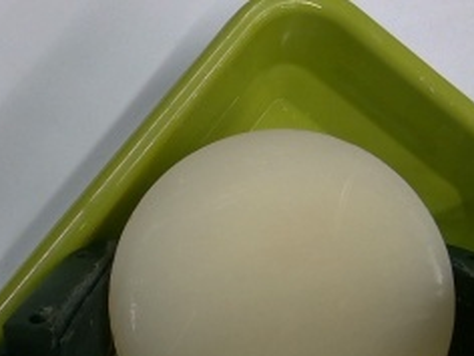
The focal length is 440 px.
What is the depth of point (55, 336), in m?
0.064
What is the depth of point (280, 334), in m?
0.074
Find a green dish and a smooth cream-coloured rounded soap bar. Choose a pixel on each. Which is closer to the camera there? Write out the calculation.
Green dish: pixel (302, 67), depth ≈ 12.1 cm
Smooth cream-coloured rounded soap bar: pixel (282, 300), depth ≈ 7.4 cm
Comparison: 7.4 < 12.1
Closer to the camera: smooth cream-coloured rounded soap bar
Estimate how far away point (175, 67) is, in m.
0.132
